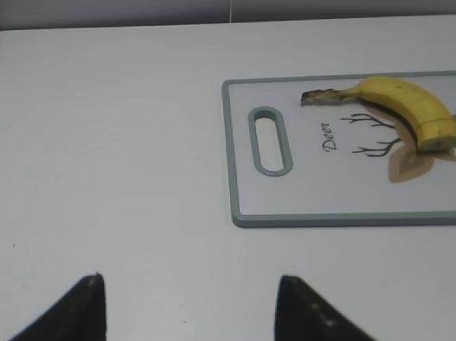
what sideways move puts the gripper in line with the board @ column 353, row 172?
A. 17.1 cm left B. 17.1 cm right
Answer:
B. 17.1 cm right
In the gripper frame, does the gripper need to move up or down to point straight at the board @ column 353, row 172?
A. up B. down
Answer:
B. down
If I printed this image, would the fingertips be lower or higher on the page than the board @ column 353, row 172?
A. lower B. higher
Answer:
A. lower
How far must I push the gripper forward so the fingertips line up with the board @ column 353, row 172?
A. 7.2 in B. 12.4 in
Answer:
B. 12.4 in
